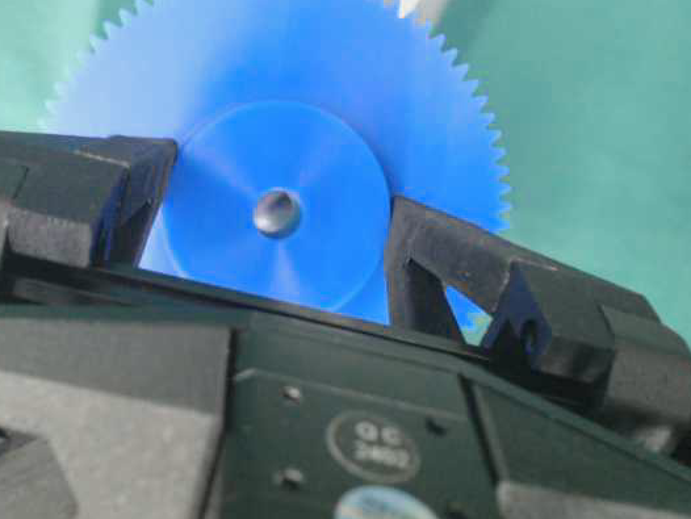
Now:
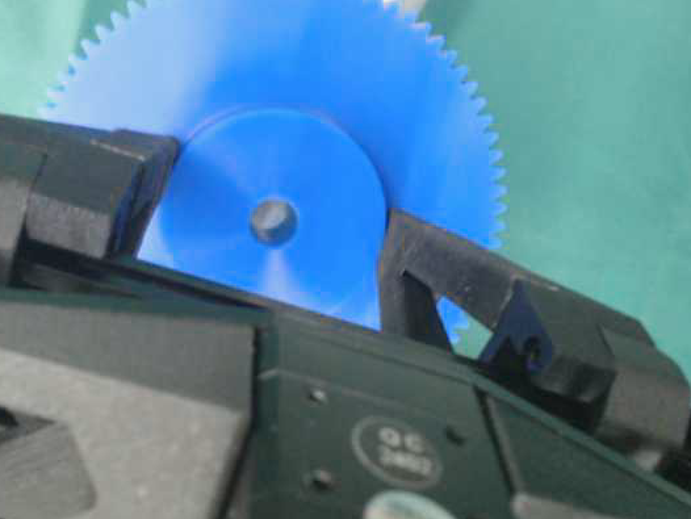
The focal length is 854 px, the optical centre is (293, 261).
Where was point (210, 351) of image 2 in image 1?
moved
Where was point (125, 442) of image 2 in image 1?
moved
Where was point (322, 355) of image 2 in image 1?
moved
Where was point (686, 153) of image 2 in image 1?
out of view
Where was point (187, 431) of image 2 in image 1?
moved
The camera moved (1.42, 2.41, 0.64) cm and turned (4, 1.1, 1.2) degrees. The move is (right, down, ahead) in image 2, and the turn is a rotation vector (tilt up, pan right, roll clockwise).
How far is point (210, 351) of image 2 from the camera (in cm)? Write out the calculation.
In image 1: it moved, so can't triangulate
Depth ~ 9.8 cm
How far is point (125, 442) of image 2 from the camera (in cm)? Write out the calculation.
In image 1: it moved, so can't triangulate
Depth ~ 8.9 cm
